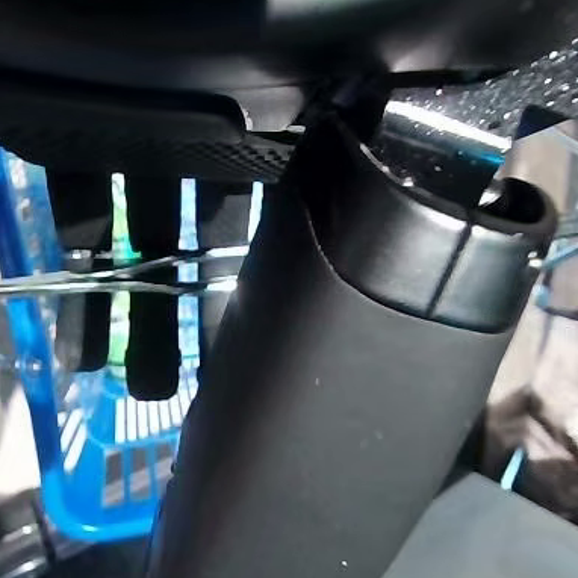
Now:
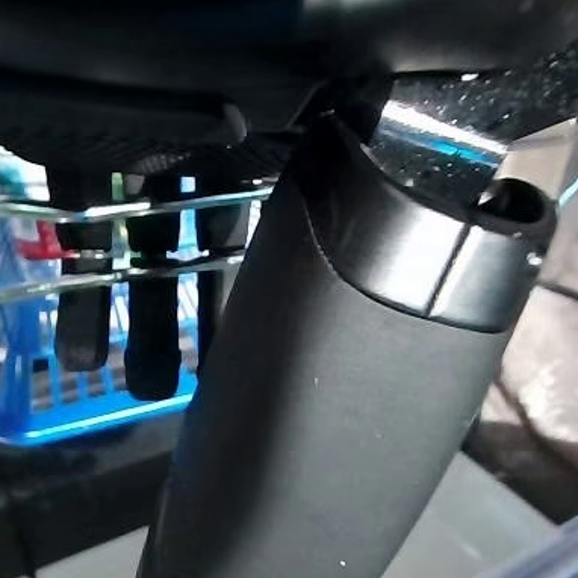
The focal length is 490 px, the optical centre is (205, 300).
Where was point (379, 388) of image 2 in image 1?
moved
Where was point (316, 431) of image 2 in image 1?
moved
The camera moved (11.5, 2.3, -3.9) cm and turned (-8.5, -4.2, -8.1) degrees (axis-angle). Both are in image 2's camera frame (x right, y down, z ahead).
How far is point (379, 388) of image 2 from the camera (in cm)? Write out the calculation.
In image 1: it moved, so can't triangulate
Depth by eye ≈ 6.6 cm
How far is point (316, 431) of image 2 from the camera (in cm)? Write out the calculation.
In image 1: it moved, so can't triangulate
Depth by eye ≈ 6.8 cm
